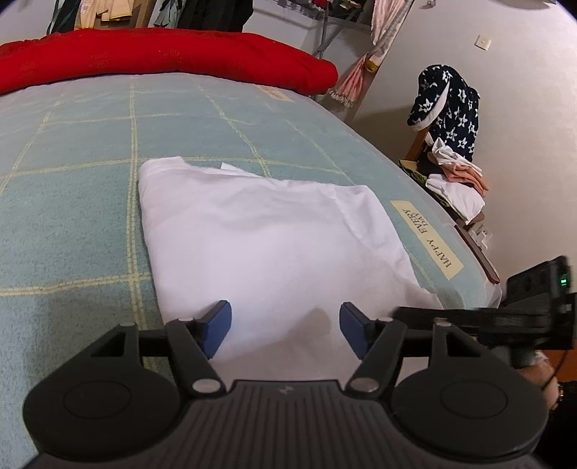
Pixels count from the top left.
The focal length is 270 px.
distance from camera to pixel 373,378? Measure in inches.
Roughly 2.5 in.
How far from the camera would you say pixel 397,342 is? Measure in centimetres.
Roughly 7.9 cm.
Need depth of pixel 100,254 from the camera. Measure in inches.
Roughly 6.3 in.
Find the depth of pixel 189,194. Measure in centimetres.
Roughly 21.7 cm.
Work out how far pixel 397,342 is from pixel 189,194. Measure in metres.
Roughly 0.197 m.
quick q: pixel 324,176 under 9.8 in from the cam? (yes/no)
No.
